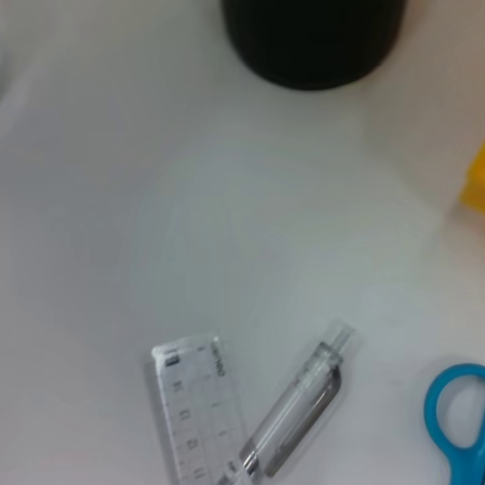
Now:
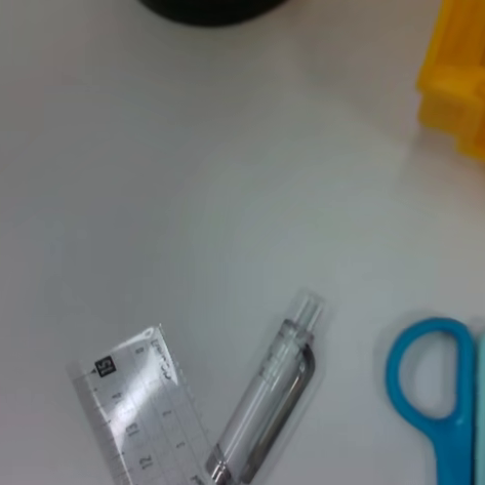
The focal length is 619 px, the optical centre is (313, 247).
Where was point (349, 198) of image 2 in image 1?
[389, 250]
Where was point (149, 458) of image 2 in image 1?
[195, 441]
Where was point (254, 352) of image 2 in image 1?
[292, 366]
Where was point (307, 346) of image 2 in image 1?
[336, 367]
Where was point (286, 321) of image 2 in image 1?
[322, 343]
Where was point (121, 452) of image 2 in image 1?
[173, 432]
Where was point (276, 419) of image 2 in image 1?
[303, 425]
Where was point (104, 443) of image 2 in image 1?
[160, 422]
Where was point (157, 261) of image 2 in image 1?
[222, 277]
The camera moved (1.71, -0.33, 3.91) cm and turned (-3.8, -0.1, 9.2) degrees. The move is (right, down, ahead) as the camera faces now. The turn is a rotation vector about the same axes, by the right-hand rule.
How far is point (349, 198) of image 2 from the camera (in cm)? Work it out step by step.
In image 1: (389, 250)
Lens distortion: small
Without the rotation = (389, 250) rotated by (3.8, 0.1, -9.2) degrees = (386, 197)
Disparity in x = 386 - 349 = 37 px
Pixels from centre = 386 - 313 = 73 px
Depth = (focal length × move right - pixels from centre × move ahead) / disparity = (619 × 1.71 - 73 × 3.91) / 37 = (1058.49 - 285.43) / 37 = 773.06 / 37 = 20.9 cm
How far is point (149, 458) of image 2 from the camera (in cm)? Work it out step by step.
In image 1: (195, 441)
Lens distortion: small
Without the rotation = (195, 441) rotated by (3.8, 0.1, -9.2) degrees = (227, 413)
Disparity in x = 227 - 149 = 78 px
Pixels from centre = 227 - 313 = -86 px
Depth = (focal length × move right - pixels from centre × move ahead) / disparity = (619 × 1.71 - (-86) × 3.91) / 78 = (1058.49 - (-336.26)) / 78 = 1394.75 / 78 = 17.9 cm
